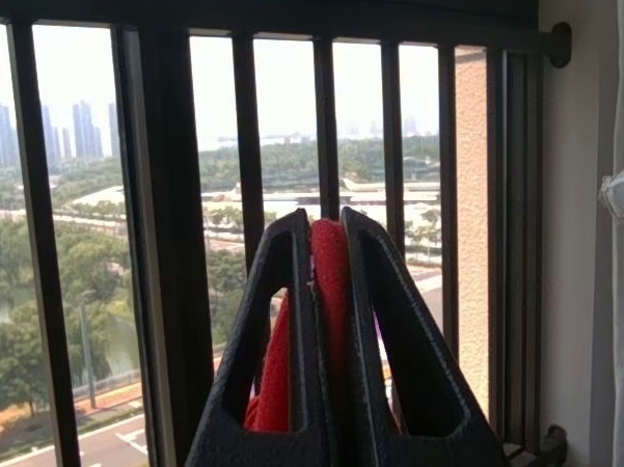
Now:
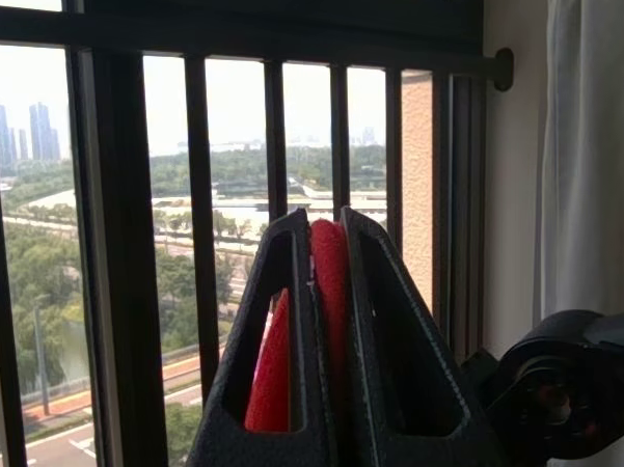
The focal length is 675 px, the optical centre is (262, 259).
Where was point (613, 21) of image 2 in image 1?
out of view
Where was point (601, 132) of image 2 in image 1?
out of view
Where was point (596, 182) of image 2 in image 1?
out of view
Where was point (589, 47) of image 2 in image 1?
out of view
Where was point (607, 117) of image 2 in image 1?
out of view
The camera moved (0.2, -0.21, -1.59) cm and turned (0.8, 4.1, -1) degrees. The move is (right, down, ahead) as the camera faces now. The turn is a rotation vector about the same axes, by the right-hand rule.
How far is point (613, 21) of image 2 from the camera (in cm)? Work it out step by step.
In image 1: out of view, so can't triangulate
Depth ≈ 37.8 cm
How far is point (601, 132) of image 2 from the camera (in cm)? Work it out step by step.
In image 1: out of view, so can't triangulate
Depth ≈ 39.2 cm
